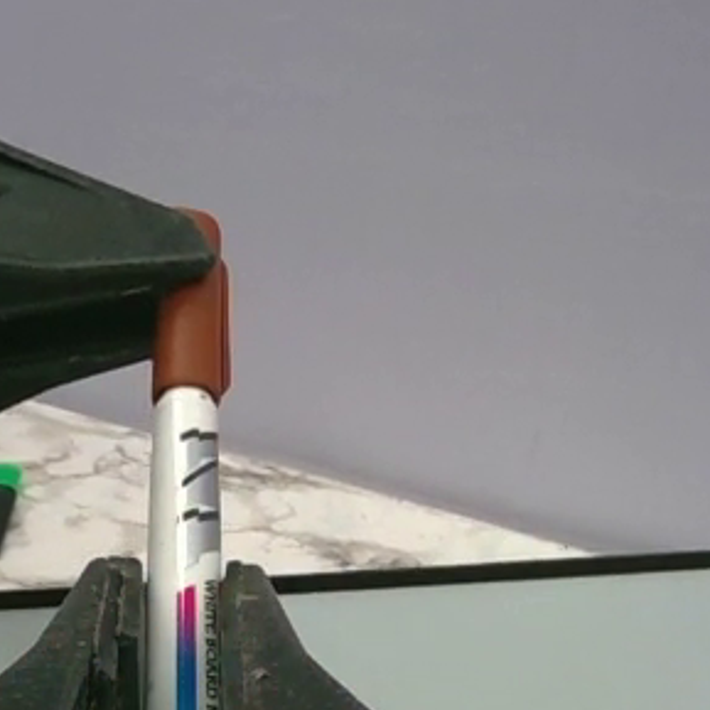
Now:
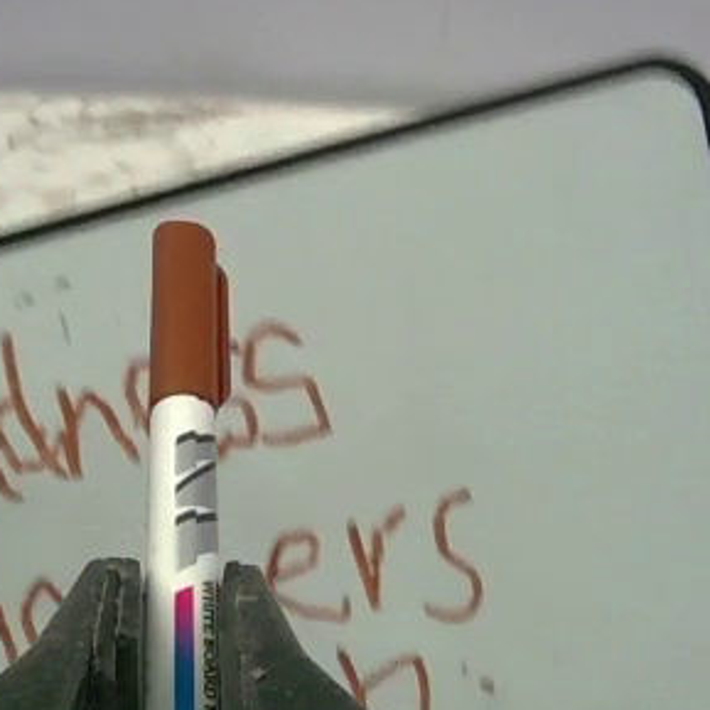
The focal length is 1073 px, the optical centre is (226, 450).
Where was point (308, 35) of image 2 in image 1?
[400, 432]
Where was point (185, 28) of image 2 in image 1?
[285, 400]
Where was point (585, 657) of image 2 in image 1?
out of view
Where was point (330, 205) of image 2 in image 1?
[487, 619]
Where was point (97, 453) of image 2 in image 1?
out of view
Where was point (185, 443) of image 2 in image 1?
moved
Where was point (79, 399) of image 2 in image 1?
out of view
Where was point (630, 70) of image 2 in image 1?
out of view
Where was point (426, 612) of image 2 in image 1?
out of view
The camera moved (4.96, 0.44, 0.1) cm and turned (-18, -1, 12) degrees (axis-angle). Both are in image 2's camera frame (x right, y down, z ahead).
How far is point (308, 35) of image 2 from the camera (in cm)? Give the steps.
Same point in image 1: (400, 432)
Lens distortion: small
With the camera's turn undone = (400, 432) rotated by (18, 1, -12) degrees = (386, 42)
Parallax in x = 386 − 308 = 78 px
Pixels from centre = 386 − 226 = 160 px
Depth = (focal length × move right − pixels from centre × move ahead) ÷ parallax = (1073 × 4.96 − 160 × 0.1) ÷ 78 = (5322.08 − 16) ÷ 78 = 5306.08 ÷ 78 = 68.0 cm
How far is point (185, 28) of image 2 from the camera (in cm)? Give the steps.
Same point in image 1: (285, 400)
Lens distortion: small
With the camera's turn undone = (285, 400) rotated by (18, 1, -12) degrees = (259, 33)
Parallax in x = 259 − 185 = 74 px
Pixels from centre = 259 − 226 = 33 px
Depth = (focal length × move right − pixels from centre × move ahead) ÷ parallax = (1073 × 4.96 − 33 × 0.1) ÷ 74 = (5322.08 − 3.3) ÷ 74 = 5318.78 ÷ 74 = 71.9 cm
